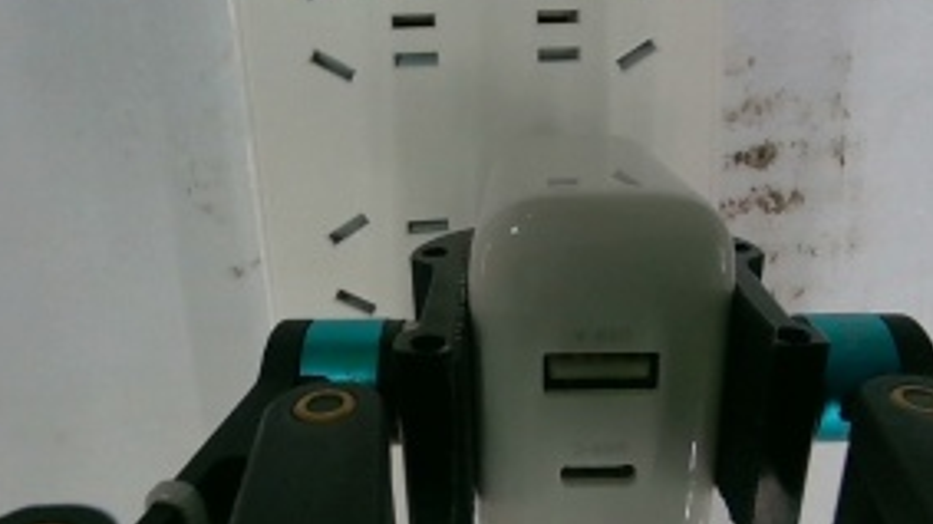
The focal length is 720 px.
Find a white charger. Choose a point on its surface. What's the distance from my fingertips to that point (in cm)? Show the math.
Where the fingertips would meet: pixel (566, 347), depth ≈ 11.2 cm
White charger: pixel (601, 268), depth ≈ 8.6 cm
Ahead = object depth − fingertip depth = 8.6 − 11.2 = -2.6 cm
Right of the fingertips ≈ 0.2 cm
Down from the fingertips ≈ -1.1 cm
Total distance = √(ahead² + right² + down²) = √((-2.6)² + 0.2² + (-1.1)²) = 2.8 cm
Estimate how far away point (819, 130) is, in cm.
16.5
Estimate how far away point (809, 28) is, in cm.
15.9
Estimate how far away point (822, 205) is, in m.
0.170
